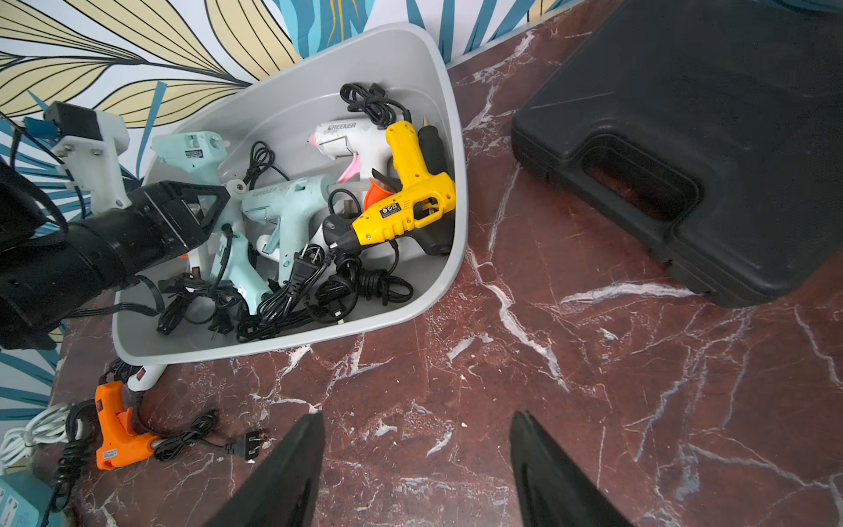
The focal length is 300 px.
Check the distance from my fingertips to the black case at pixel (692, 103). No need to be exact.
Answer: ~12 inches
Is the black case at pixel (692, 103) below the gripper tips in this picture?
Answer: no
